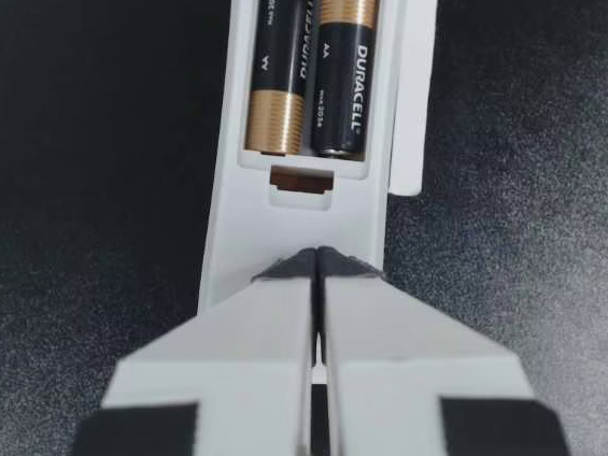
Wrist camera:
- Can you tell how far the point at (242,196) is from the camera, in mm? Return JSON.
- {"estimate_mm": 150}
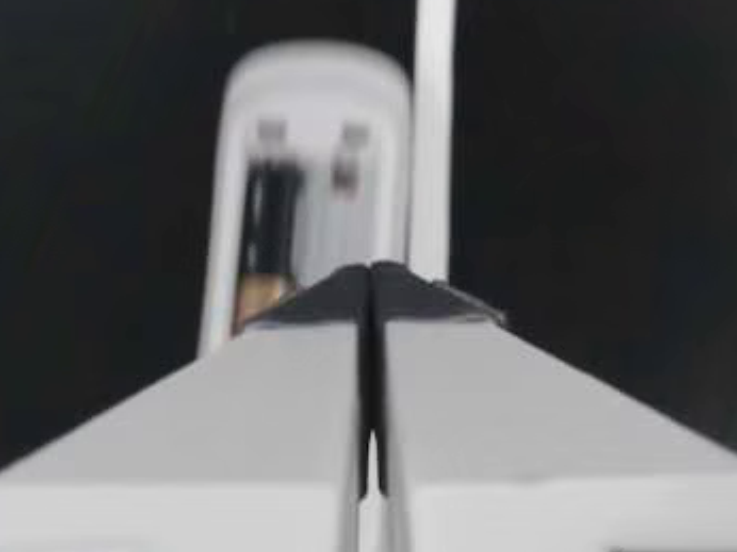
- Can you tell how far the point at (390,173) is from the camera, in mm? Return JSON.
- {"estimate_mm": 314}
